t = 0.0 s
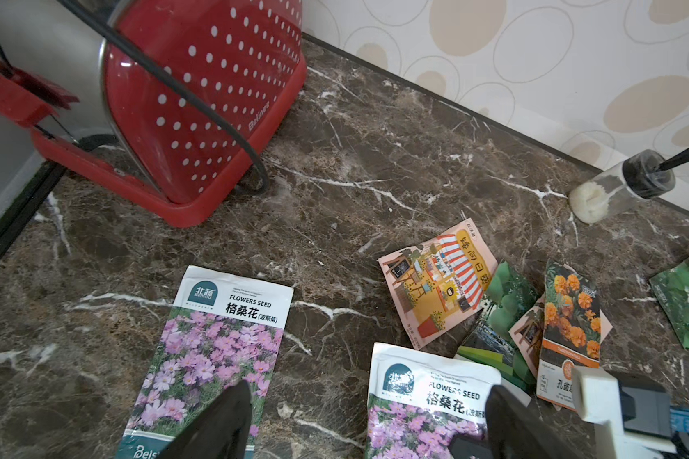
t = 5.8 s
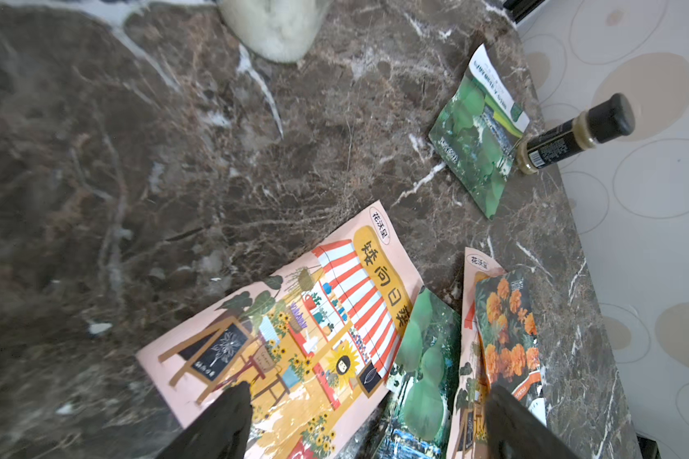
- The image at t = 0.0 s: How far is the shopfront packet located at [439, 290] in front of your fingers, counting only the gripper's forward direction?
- 0.233 m
